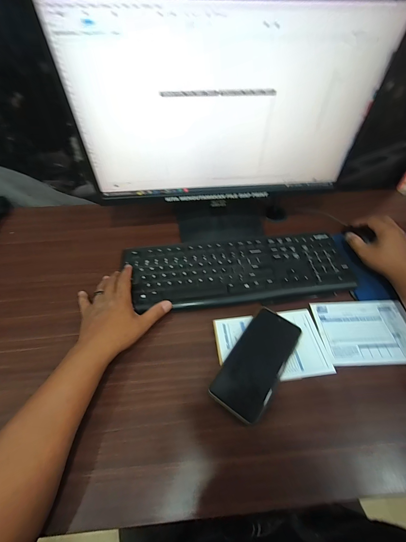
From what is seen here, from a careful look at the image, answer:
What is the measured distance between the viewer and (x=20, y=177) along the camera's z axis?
57.7 cm

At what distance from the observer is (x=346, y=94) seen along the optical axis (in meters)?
0.393

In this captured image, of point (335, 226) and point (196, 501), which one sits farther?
point (335, 226)

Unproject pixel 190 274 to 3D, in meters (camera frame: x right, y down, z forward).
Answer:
(-0.023, 0.007, 0.453)

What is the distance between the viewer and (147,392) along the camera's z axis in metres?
0.343

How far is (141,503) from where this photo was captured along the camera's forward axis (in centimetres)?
26.9

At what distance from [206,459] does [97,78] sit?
0.531 m

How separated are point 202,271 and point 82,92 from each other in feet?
1.082

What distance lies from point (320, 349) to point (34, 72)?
0.682 metres

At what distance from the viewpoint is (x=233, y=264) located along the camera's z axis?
0.466 meters

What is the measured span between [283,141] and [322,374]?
1.316 ft

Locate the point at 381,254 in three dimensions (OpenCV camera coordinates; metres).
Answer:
(0.324, -0.029, 0.435)

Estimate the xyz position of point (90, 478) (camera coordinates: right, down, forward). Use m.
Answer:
(-0.135, 0.249, 0.282)

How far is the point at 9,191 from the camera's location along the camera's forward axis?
600 millimetres

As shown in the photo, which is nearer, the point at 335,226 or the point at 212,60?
the point at 212,60

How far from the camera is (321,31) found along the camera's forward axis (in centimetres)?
33.8

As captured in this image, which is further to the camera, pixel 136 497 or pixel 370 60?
pixel 370 60

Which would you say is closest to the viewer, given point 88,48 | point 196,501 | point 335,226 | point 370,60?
point 196,501

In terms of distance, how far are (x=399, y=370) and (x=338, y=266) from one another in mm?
192

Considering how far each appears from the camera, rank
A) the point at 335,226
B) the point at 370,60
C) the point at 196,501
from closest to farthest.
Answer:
the point at 196,501 < the point at 370,60 < the point at 335,226

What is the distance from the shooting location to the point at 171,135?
16.33 inches

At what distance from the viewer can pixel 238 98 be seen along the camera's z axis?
38.3 centimetres

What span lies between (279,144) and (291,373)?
0.395 m
